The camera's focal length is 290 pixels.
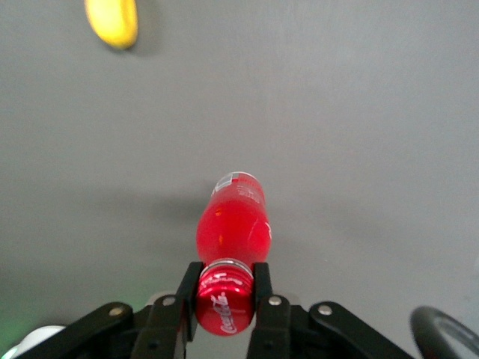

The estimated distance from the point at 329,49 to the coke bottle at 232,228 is 333 millimetres.
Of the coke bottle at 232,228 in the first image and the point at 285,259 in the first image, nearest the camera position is the coke bottle at 232,228 in the first image.
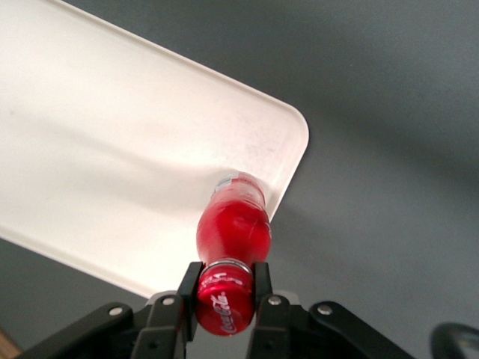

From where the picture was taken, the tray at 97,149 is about 307 millimetres away.
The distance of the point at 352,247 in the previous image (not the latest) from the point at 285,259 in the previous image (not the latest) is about 109 millimetres.
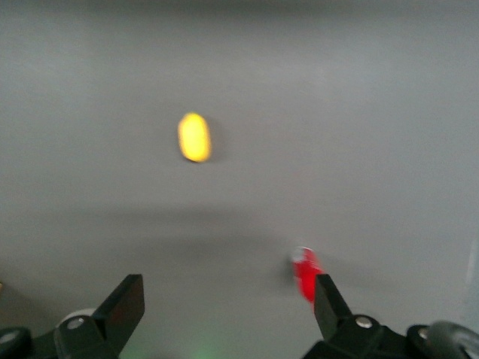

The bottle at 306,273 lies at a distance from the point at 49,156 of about 524 millimetres.
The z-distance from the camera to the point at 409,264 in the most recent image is 604 millimetres.
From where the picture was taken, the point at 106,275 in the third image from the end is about 486 millimetres away.
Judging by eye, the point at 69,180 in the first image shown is 448 millimetres from the camera.
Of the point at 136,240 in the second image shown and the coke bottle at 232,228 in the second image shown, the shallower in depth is the coke bottle at 232,228 in the second image shown.
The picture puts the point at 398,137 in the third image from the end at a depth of 417 millimetres.
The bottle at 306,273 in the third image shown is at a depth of 496 millimetres.
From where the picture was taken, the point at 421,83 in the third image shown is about 532 millimetres away.
